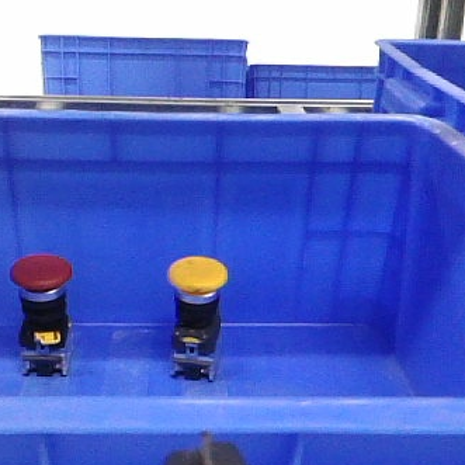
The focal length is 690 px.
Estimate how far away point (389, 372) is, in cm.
44.8
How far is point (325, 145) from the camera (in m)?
0.428
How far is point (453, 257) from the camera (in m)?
0.377
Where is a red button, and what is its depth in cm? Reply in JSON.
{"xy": [41, 271], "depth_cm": 40.9}
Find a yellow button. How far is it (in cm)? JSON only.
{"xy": [198, 274], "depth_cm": 40.8}
